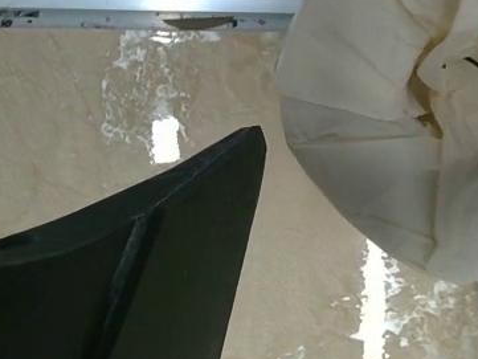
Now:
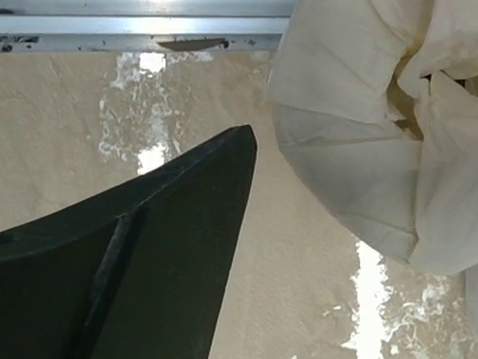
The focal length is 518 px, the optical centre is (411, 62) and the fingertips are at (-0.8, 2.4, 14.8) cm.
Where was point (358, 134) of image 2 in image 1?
[374, 131]
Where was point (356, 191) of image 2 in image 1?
[372, 192]
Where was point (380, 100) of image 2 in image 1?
[400, 94]
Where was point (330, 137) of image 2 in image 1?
[344, 134]
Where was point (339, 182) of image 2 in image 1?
[354, 182]
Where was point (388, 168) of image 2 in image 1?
[407, 169]
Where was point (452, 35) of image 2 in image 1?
out of view
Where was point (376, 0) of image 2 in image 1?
out of view
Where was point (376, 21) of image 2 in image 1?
[397, 8]
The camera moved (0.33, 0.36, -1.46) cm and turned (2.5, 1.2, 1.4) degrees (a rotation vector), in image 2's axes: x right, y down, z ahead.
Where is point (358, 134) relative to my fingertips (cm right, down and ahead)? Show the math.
In image 1: (374, 131)
Lens distortion: small
Without the rotation = (374, 131) rotated by (-2.5, -1.2, -1.4) degrees = (365, 155)
Disparity in y = 155 - 134 = 21 px
Pixels from centre = 155 - 62 = 93 px
Depth = (focal length * move down - pixels from centre * move ahead) / disparity = (518 * 0.36 - 93 * (-1.46)) / 21 = (186.48 - (-135.78)) / 21 = 322.26 / 21 = 15.3 cm
Right of the camera = (x - centre x) * depth / focal length = (358 - 411) * 15.3 / 518 = -1.6 cm
Down from the camera = (y - centre y) * depth / focal length = (134 - 62) * 15.3 / 518 = 2.1 cm
From the fingertips = (right, down, depth) - fingertips = (-1.6, 2.1, 15.3) - (-0.8, 2.4, 14.8) = (-0.8, -0.3, 0.5) cm
Is that point where the fingertips would close? maybe
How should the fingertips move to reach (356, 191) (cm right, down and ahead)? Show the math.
In image 1: (372, 192)
Lens distortion: small
Without the rotation = (372, 192) rotated by (-2.5, -1.2, -1.4) degrees = (364, 218)
Disparity in y = 218 - 191 = 27 px
Pixels from centre = 218 - 62 = 156 px
Depth = (focal length * move down - pixels from centre * move ahead) / disparity = (518 * 0.36 - 156 * (-1.46)) / 27 = (186.48 - (-227.76)) / 27 = 414.24 / 27 = 15.3 cm
Right of the camera = (x - centre x) * depth / focal length = (356 - 411) * 15.3 / 518 = -1.6 cm
Down from the camera = (y - centre y) * depth / focal length = (191 - 62) * 15.3 / 518 = 3.8 cm
From the fingertips = (right, down, depth) - fingertips = (-1.6, 3.8, 15.3) - (-0.8, 2.4, 14.8) = (-0.8, 1.4, 0.5) cm
Is that point where the fingertips would close? maybe
